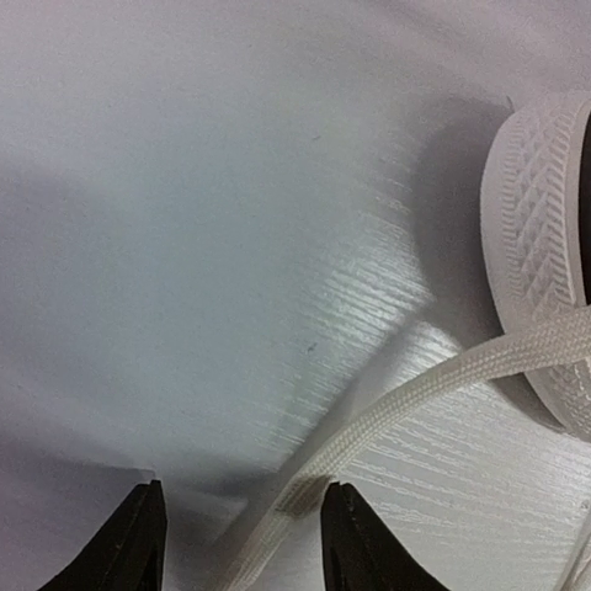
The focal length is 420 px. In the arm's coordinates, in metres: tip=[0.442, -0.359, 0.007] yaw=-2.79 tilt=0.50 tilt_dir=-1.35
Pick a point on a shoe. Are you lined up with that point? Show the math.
Shoe: pixel (568, 202)
Where the gripper would land: (249, 497)
Error right in the picture ≈ 0.057 m
Error up in the picture ≈ 0.065 m
Picture right, in the arm's axes = (cos(yaw), sin(yaw)) = (cos(-2.79), sin(-2.79)) = (-0.939, -0.344)
Picture up, in the arm's axes = (-sin(yaw), cos(yaw)) = (0.344, -0.939)
Move = error right × picture right + error up × picture up = 0.057 × (-0.939, -0.344) + 0.065 × (0.344, -0.939) = (-0.031, -0.081) m
Target = tip + move = (0.442, -0.359) + (-0.031, -0.081) = (0.411, -0.440) m
Distance to move = √((-0.031)² + (-0.081)²) = 0.087 m
Lined up (within 0.02 m)? 0.087 ≥ 0.02, so no
